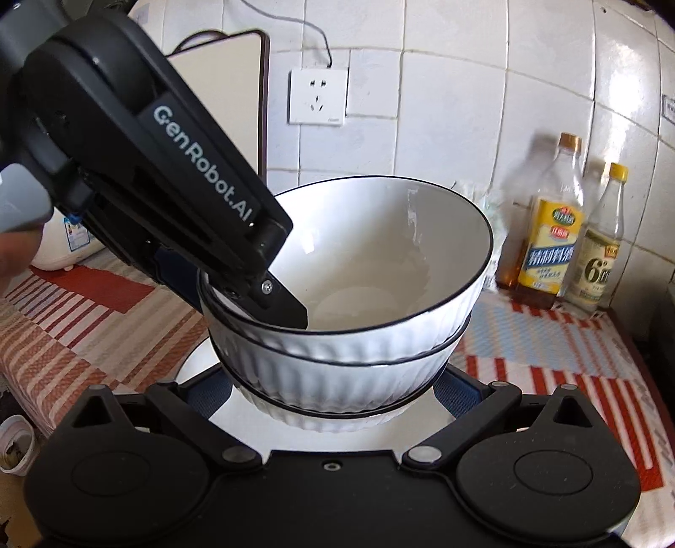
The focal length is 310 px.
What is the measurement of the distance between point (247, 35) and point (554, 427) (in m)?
0.555

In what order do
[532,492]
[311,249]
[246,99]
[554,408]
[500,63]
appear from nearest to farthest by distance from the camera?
[532,492] → [554,408] → [311,249] → [500,63] → [246,99]

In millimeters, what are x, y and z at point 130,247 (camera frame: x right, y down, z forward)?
(-96, -22, 128)

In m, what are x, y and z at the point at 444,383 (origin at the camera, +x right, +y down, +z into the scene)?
(0.044, 0.035, 0.115)

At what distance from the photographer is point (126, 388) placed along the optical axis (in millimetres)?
251

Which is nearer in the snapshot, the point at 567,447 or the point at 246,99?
the point at 567,447

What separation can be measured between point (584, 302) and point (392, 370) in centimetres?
46.6

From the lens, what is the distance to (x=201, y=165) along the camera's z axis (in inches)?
2.48

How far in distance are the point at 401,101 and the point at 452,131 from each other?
0.271 ft

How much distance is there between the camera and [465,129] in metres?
0.372

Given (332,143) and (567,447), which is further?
(332,143)

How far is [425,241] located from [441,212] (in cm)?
1.6

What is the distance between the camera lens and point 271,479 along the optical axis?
0.167 feet

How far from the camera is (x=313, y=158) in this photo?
45.9 centimetres

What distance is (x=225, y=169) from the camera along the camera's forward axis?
6.9cm

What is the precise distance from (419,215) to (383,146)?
1.075 ft

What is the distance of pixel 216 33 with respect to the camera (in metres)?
0.368

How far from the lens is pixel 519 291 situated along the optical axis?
15.87 inches

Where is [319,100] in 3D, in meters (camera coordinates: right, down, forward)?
(-0.018, -0.283, 0.402)

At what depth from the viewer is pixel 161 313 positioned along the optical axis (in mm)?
352

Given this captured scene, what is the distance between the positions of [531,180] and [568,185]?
6.3cm

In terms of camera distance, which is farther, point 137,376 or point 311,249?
point 137,376

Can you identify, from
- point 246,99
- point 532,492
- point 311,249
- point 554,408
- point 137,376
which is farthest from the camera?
point 246,99
